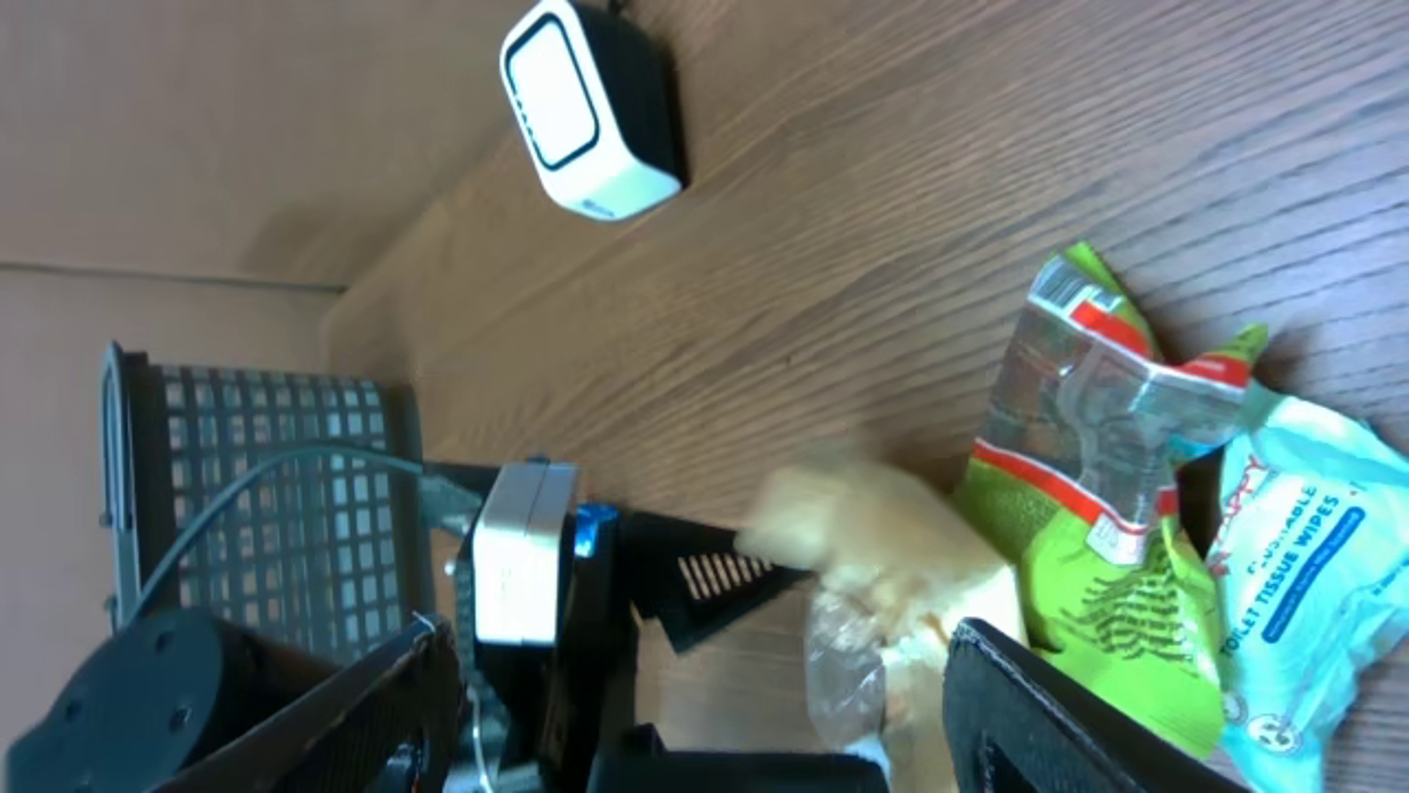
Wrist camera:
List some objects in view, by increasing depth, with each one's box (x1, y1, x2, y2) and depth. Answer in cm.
light blue plastic packet: [1206, 383, 1409, 791], 21.9 cm
green snack bag: [955, 245, 1268, 758], 25.7 cm
gray plastic basket: [101, 344, 432, 661], 73.2 cm

